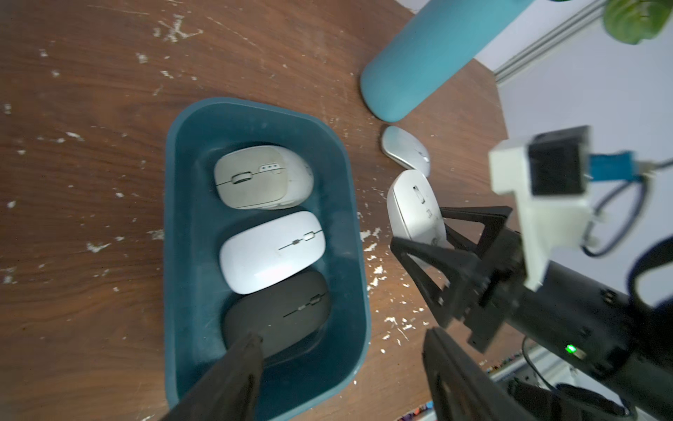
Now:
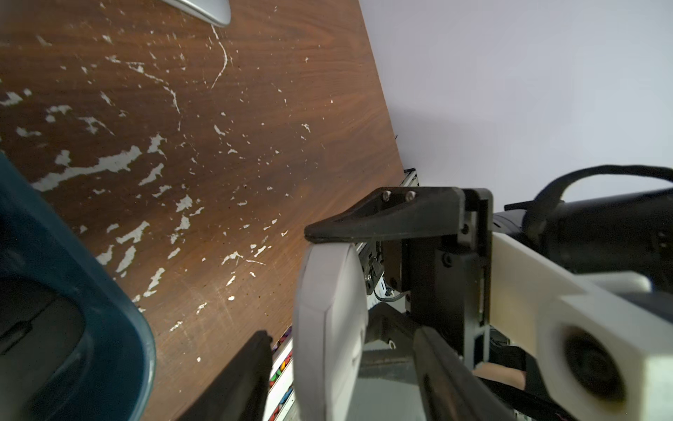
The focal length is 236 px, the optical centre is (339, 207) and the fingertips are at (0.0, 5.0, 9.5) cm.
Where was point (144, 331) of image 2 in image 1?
[369, 325]
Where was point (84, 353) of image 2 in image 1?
[323, 329]
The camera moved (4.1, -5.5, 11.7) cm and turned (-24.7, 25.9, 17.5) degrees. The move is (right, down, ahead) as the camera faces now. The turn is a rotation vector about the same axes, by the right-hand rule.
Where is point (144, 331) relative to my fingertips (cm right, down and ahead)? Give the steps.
Same point in image 1: (369, 325)
Lens distortion: small
With the camera's turn undone = (369, 325) rotated by (24.7, -25.9, -17.5) degrees = (279, 219)
Shift in x = 279 − 144 = 135 px
Pixels from centre = 279 − 339 = -60 px
Depth = (focal length × move right − pixels from centre × move ahead) ÷ shift = (236 × 4.1 − (-60) × 11.7) ÷ 135 = (967.6 − (-702)) ÷ 135 = 1669.6 ÷ 135 = 12.4 cm
Right of the camera ≈ -10.2 cm
Down from the camera ≈ 6.1 cm
Offset = (right, down, depth) − fingertips = (-10.2, 6.1, 12.4) − (0.0, 5.0, 9.5) = (-10.2, 1.1, 2.9) cm
Would closing now pinch that exact spot? no
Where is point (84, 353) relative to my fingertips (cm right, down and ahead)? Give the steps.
Same point in image 1: (323, 329)
Lens distortion: small
With the camera's turn undone = (323, 329) rotated by (24.7, -25.9, -17.5) degrees = (238, 240)
Shift in x = 238 − 84 = 154 px
Pixels from centre = 238 − 339 = -101 px
Depth = (focal length × move right − pixels from centre × move ahead) ÷ shift = (236 × 4.1 − (-101) × 11.7) ÷ 154 = (967.6 − (-1181.7)) ÷ 154 = 2149.3 ÷ 154 = 14.0 cm
Right of the camera ≈ -15.1 cm
Down from the camera ≈ 8.1 cm
Offset = (right, down, depth) − fingertips = (-15.1, 8.1, 14.0) − (0.0, 5.0, 9.5) = (-15.1, 3.1, 4.5) cm
Would closing now pinch that exact spot? no
